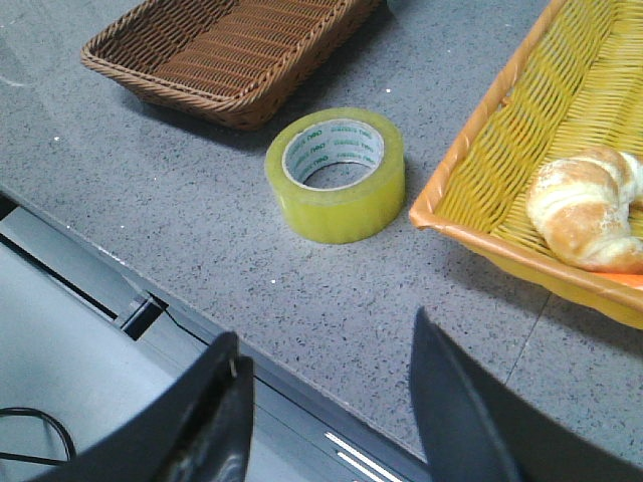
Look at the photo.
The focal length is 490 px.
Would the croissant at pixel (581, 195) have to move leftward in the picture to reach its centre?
yes
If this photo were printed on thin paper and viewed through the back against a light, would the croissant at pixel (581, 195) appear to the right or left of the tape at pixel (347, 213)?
left
